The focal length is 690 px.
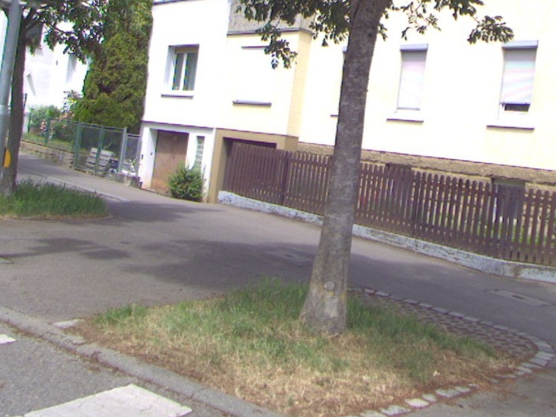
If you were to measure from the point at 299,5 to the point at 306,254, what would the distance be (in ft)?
13.3

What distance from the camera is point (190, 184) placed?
66.9 ft

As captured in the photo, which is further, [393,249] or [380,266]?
[393,249]

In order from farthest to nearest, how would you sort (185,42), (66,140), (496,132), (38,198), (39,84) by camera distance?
(39,84) → (66,140) → (185,42) → (496,132) → (38,198)

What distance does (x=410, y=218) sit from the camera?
1177 cm

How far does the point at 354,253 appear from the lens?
5505 millimetres

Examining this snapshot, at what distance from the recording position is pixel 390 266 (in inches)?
390

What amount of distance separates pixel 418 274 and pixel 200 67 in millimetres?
13413

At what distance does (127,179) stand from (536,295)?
12.9 m

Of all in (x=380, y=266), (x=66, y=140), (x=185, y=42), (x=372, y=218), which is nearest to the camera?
(x=380, y=266)

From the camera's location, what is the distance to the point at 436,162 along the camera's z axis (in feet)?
48.7

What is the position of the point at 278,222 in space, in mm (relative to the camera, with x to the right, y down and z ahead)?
(24, 246, 13502)

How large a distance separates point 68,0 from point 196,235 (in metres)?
4.45

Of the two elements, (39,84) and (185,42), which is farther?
(39,84)

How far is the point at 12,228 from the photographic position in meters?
8.68

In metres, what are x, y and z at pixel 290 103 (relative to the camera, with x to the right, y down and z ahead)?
(0.34, -2.69, 18.08)

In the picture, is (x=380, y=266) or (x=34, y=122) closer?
(x=380, y=266)

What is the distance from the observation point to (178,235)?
10.0 m

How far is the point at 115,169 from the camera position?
2186 cm

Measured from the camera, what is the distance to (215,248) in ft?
30.4

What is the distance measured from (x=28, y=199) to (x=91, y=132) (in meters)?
13.3

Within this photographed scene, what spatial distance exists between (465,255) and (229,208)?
584 centimetres

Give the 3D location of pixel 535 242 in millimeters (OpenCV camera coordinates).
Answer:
(3973, 507, 10347)
